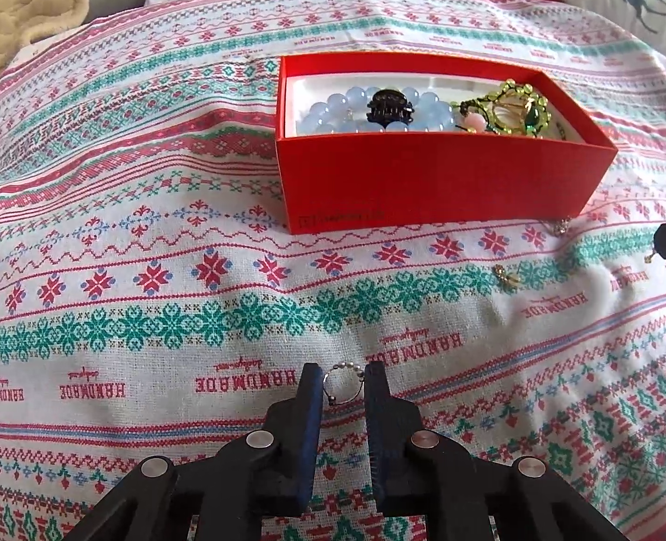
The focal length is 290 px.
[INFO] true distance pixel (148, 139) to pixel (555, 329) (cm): 26.7
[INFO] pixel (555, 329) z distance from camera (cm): 12.9
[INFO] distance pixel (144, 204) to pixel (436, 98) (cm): 16.7
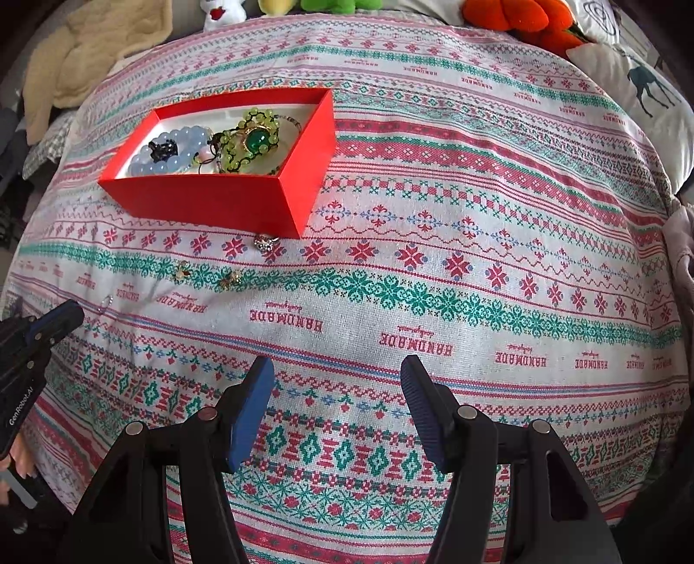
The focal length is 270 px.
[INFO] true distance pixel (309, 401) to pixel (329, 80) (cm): 29.8
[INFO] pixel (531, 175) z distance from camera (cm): 17.0
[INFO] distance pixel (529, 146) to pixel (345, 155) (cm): 19.0
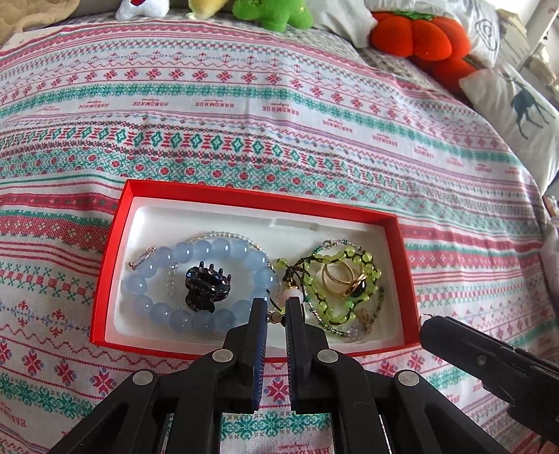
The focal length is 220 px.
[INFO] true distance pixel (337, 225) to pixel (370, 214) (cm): 2.4
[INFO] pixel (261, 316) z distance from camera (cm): 10.3
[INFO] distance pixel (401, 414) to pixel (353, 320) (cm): 9.5
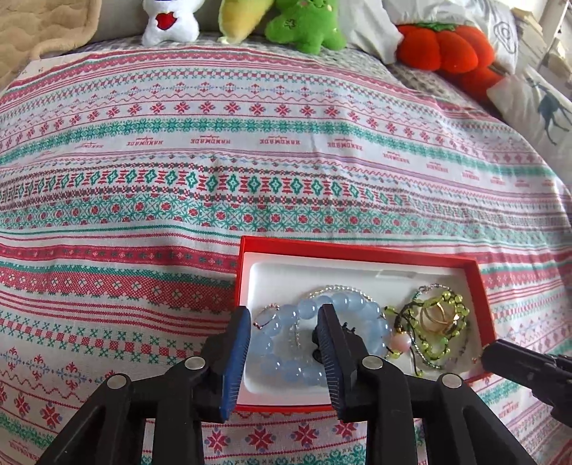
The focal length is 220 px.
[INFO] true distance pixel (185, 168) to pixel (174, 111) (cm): 10.3
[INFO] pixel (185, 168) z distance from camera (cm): 20.6
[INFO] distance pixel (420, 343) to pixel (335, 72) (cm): 34.7
